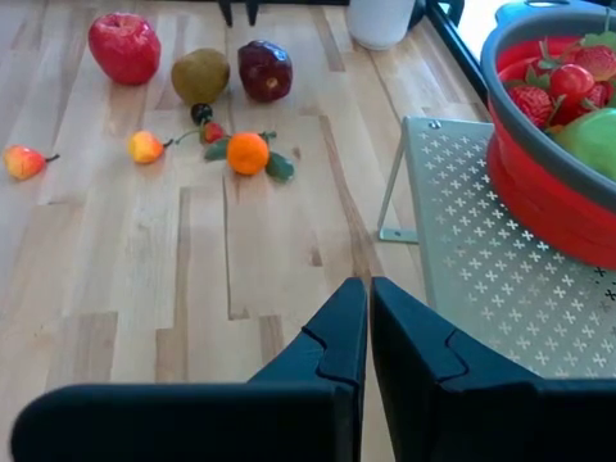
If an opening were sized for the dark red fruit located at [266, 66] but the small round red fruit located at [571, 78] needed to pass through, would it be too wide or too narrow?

Too wide.

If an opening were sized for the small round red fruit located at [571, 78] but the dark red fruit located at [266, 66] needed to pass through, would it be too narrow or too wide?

Too narrow.

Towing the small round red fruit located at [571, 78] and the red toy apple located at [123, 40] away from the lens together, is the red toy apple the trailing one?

No.

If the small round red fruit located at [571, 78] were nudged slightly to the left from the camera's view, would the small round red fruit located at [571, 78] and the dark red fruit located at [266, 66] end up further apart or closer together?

Closer together.

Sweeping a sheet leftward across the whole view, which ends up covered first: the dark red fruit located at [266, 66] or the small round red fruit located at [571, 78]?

The small round red fruit.

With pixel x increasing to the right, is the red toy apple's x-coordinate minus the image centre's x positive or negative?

Negative.

